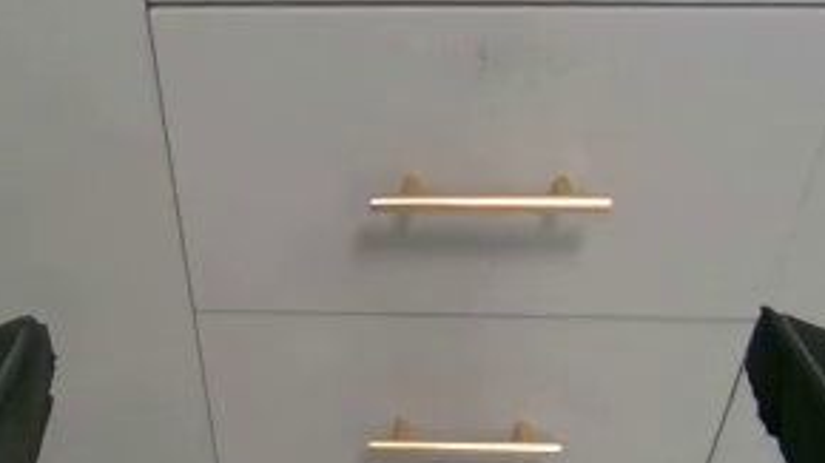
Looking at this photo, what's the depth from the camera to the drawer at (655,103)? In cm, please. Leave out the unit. 56.8
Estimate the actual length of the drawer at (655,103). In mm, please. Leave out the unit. 409
